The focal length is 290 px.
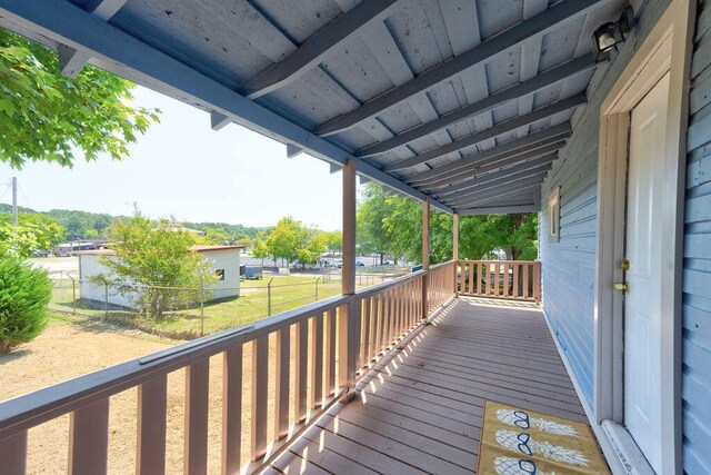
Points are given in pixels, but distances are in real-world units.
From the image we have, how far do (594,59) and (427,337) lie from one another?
3250 mm

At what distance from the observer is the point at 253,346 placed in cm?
159

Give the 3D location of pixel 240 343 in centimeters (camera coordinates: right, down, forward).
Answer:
(-58, 53, 146)

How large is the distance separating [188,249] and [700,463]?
32.8ft

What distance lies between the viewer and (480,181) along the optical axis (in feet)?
14.1

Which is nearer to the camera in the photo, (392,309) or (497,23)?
(497,23)

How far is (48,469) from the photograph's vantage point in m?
2.38

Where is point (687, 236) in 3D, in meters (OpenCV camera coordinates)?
(1.08, 0.00, 0.95)

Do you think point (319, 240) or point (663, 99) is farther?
point (319, 240)

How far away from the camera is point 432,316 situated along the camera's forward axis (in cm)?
482

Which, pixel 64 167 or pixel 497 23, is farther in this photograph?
pixel 64 167

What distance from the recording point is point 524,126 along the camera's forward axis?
8.27ft

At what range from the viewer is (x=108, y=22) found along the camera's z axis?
0.92m

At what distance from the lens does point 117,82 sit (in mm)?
3873

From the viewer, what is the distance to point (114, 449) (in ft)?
8.77

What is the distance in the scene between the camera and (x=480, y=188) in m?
4.77

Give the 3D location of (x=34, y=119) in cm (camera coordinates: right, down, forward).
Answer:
(-363, -133, 329)

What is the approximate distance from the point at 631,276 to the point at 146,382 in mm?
2444

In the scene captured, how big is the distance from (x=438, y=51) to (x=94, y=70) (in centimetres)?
456

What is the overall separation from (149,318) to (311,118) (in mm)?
8801

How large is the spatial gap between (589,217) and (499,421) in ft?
5.33

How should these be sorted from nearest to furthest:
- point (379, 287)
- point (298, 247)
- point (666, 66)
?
point (666, 66), point (379, 287), point (298, 247)

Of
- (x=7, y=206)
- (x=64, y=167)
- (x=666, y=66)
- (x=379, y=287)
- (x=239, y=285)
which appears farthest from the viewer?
(x=239, y=285)
